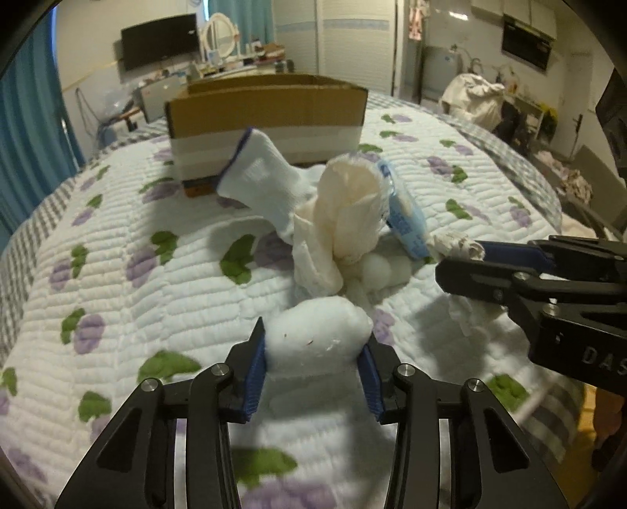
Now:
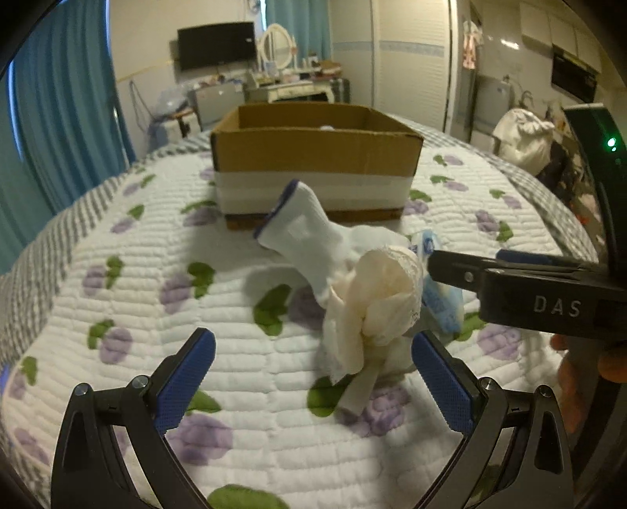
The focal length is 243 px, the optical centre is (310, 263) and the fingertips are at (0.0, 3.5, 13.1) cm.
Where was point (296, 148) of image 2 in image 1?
[246, 107]
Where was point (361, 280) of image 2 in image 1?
[325, 197]
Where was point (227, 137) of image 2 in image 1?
[181, 103]
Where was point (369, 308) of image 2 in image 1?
[338, 223]
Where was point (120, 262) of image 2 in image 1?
[85, 250]
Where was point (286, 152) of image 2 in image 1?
[237, 111]
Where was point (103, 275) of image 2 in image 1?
[69, 266]
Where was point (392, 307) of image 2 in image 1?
[361, 212]
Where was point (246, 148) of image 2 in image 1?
[199, 111]
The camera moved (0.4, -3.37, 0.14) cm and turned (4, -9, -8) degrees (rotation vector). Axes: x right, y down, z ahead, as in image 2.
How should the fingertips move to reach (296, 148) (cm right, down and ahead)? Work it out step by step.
In image 1: (246, 107)
Lens distortion: too large to triangulate
Depth ≈ 20.0 cm
Right of the camera ≈ -1.3 cm
Down from the camera ≈ -10.3 cm
Offset = (right, down, depth) - fingertips = (-1.3, -10.3, 20.0) - (0.0, 3.5, 13.1) = (-1.3, -13.8, 6.9) cm
Between the fingers? no
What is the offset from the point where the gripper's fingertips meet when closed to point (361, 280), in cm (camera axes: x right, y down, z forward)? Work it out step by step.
In image 1: (325, 197)
Lens distortion: small
With the camera's turn undone = (325, 197) rotated by (-4, 9, 8) degrees = (371, 219)
Parallax in y = 219 - 280 = -61 px
Pixels from centre = 219 - 263 = -44 px
Depth = (focal length · move down - pixels from centre · move ahead) / parallax = (243 · (-3.37) - (-44) · 0.14) / (-61) = (-818.91 - (-6.16)) / (-61) = -812.75 / (-61) = 13.3 cm
Right of the camera = (x - centre x) · depth / focal length = (361 - 310) · 13.3 / 243 = 2.8 cm
Down from the camera = (y - centre y) · depth / focal length = (280 - 263) · 13.3 / 243 = 0.9 cm
Offset = (right, down, depth) - fingertips = (2.8, 0.9, 13.3) - (0.0, 3.5, 13.1) = (2.8, -2.6, 0.2) cm
Between the fingers? no
